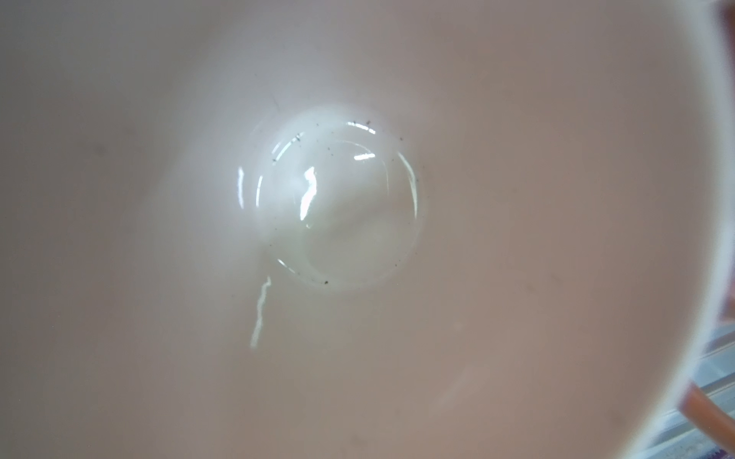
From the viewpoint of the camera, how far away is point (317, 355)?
101 millimetres

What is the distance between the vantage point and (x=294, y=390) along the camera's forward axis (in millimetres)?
95

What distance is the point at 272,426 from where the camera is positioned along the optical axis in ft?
0.274

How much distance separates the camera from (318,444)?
80 millimetres

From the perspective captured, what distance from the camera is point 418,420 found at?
66 millimetres

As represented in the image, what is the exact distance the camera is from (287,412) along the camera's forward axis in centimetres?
9.0

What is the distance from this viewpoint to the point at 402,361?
99mm

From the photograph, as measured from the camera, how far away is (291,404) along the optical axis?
92 mm
